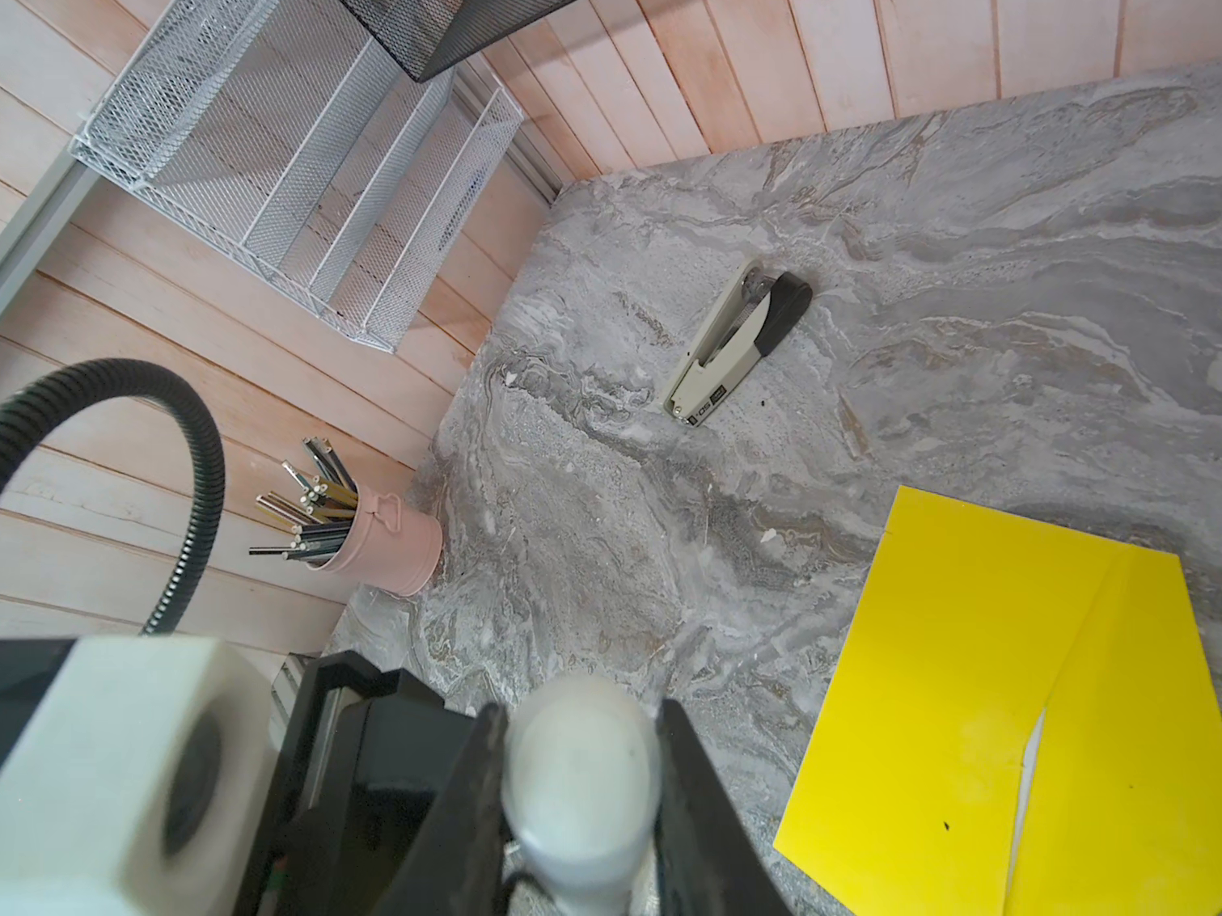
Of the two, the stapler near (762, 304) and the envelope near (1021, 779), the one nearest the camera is the envelope.
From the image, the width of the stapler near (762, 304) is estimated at 55mm.
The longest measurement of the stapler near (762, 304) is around 145mm.
